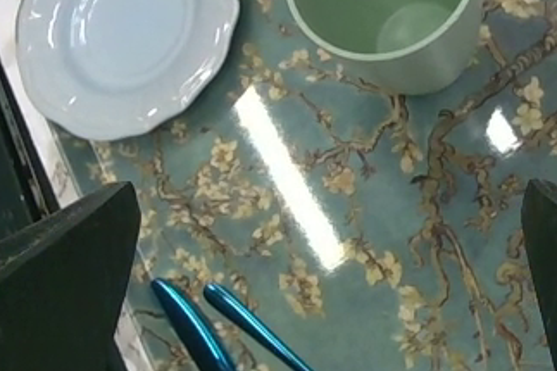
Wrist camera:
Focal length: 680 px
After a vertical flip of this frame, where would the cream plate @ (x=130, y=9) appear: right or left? left
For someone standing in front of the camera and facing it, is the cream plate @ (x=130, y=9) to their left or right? right
